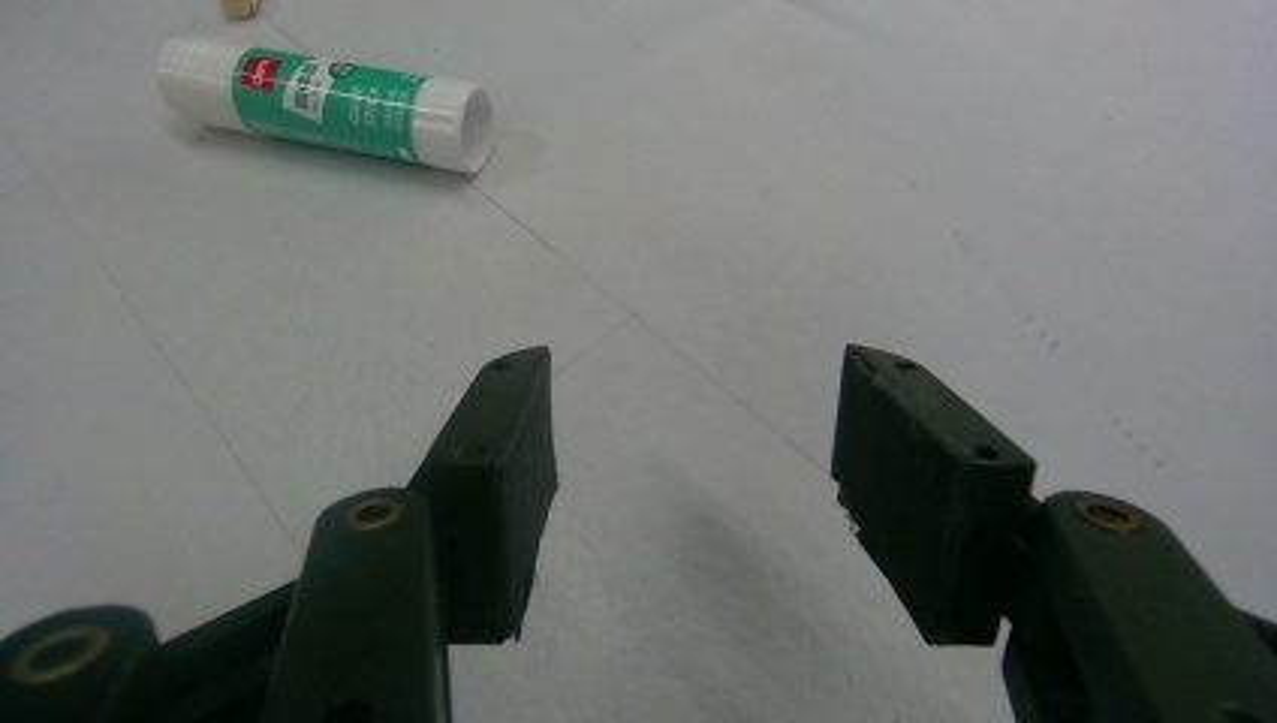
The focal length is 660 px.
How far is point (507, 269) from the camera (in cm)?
17.8
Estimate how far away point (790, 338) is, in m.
0.167
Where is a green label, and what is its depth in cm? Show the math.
Position in the image: (317, 100)
Edges: (321, 142), (335, 65)
Apparent size = sqrt((335 - 321)^2 + (142 - 65)^2) = 78 px
Actual size: about 2.2 cm
Distance = focal length * actual size / apparent size = 660 * 2.2 / 78 = 18.6 cm
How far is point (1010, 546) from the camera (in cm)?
7.0
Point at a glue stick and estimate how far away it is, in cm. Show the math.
Position in the image: (405, 115)
Edges: (158, 70), (489, 132)
Apparent size = sqrt((489 - 158)^2 + (132 - 70)^2) = 337 px
Actual size: about 9.9 cm
Distance = focal length * actual size / apparent size = 660 * 9.9 / 337 = 19.4 cm
